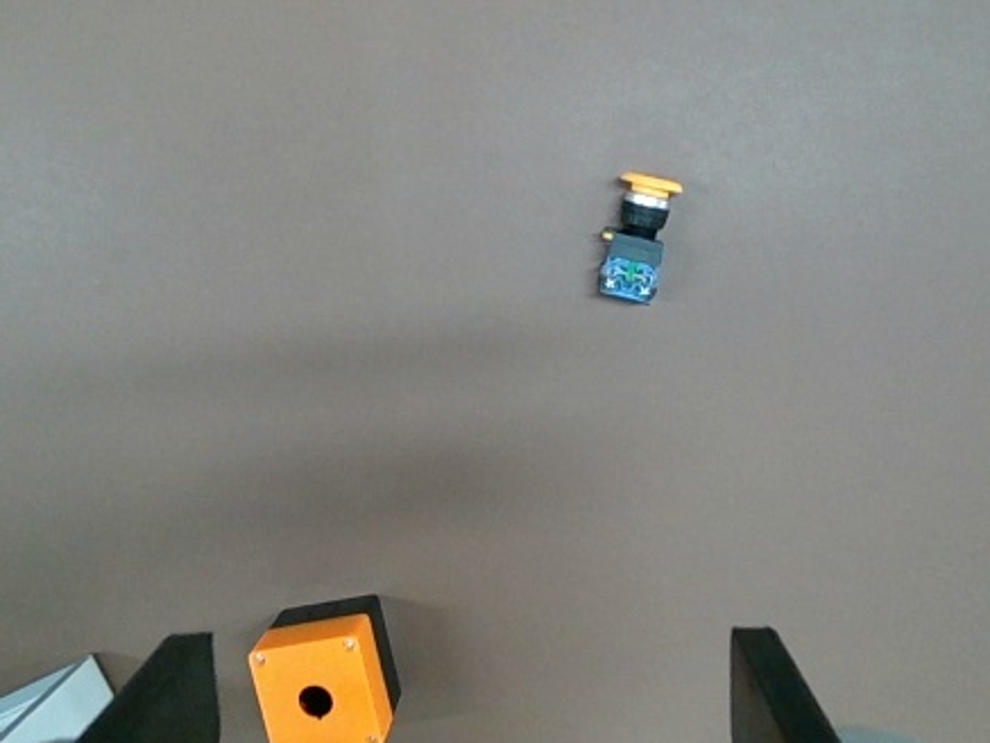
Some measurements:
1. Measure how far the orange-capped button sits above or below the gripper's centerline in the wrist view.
2.7 in up
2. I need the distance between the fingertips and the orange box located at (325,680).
17.1 in
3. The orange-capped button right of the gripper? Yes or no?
Yes
